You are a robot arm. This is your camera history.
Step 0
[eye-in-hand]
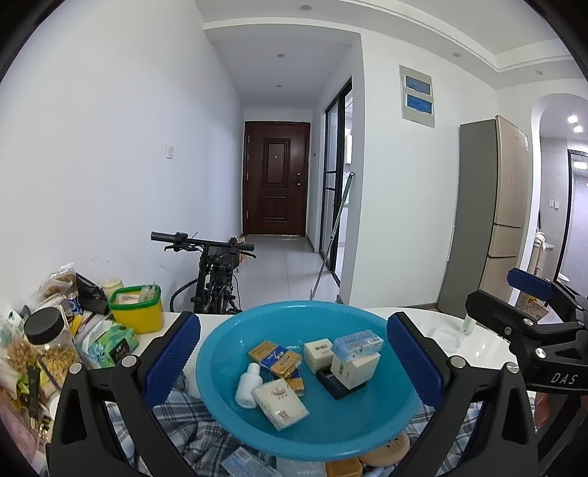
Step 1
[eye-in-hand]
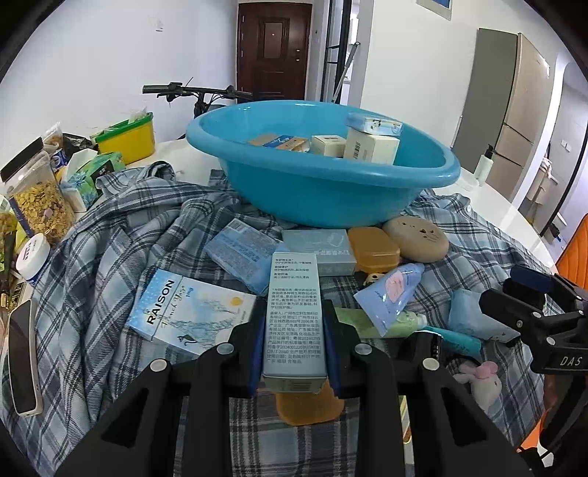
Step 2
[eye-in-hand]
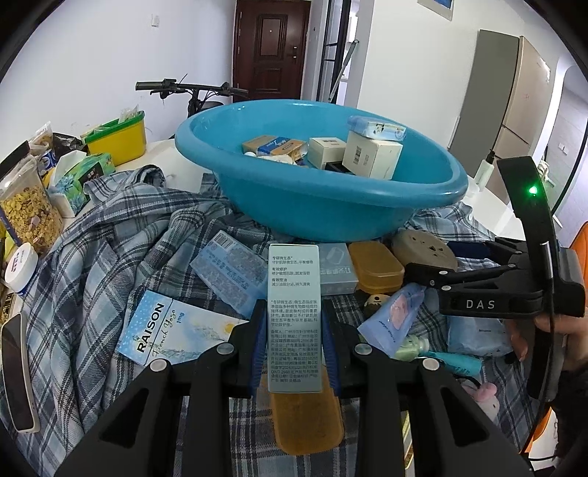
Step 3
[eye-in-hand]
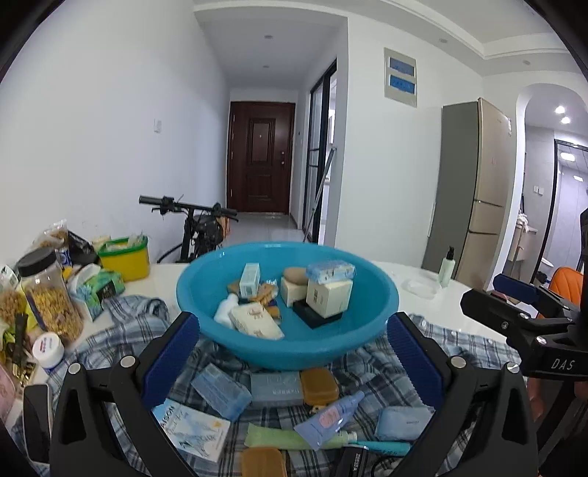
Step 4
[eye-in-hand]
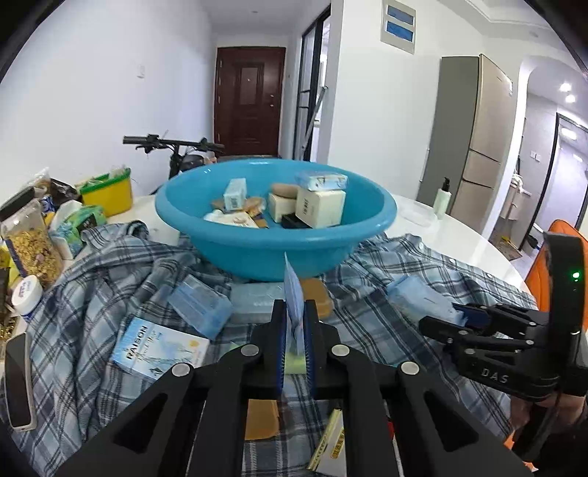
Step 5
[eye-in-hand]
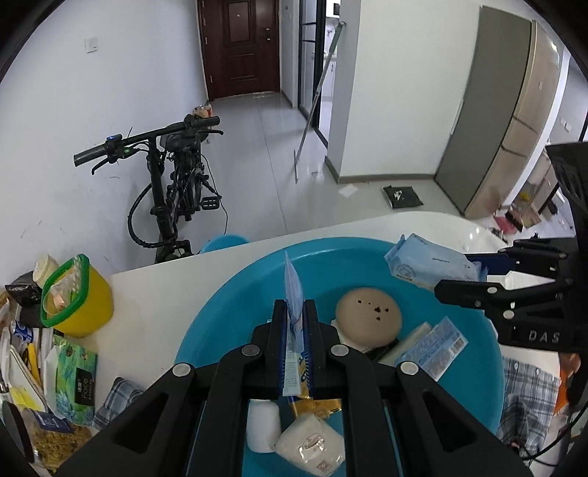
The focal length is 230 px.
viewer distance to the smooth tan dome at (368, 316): 24 cm
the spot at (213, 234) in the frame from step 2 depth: 20 cm
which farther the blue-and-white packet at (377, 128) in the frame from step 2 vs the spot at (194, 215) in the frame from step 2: the blue-and-white packet at (377, 128) in the frame from step 2
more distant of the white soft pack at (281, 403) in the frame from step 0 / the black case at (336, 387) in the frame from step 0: the black case
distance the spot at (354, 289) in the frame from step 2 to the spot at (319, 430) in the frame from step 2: 12 cm
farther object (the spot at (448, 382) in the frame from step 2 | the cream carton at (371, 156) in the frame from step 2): the cream carton at (371, 156) in the frame from step 2
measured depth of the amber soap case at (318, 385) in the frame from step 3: 24 cm
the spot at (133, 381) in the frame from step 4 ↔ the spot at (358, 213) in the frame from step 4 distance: 39 cm
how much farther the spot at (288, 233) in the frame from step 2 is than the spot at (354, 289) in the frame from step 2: 3 cm
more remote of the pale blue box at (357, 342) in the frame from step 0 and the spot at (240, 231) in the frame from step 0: the spot at (240, 231) in the frame from step 0
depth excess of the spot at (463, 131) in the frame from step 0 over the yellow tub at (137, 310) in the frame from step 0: 91 cm
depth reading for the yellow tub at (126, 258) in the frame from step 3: 43 cm
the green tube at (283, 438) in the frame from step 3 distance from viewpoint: 17 cm
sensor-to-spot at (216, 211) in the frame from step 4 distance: 37 cm
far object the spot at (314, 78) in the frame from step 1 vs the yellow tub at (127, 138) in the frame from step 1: the spot at (314, 78) in the frame from step 1
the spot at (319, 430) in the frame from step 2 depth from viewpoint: 10 cm
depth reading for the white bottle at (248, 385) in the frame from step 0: 30 cm
